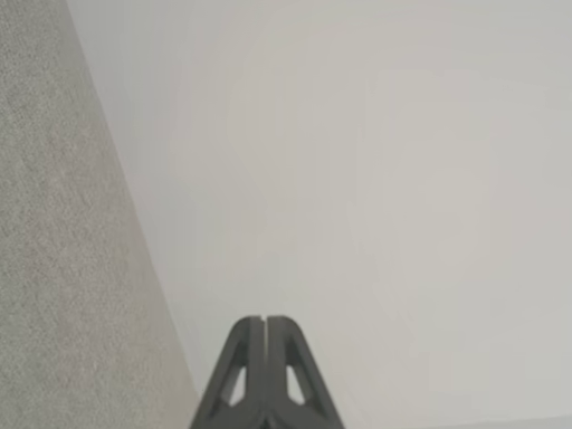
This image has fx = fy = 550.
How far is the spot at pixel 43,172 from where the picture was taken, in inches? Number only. 11
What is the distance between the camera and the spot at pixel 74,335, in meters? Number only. 0.28
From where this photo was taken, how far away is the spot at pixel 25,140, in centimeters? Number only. 27
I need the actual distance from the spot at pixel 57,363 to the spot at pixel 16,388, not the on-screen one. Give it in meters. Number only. 0.03
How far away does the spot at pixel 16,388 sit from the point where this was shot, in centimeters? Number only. 22
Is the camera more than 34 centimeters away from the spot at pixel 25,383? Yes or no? no
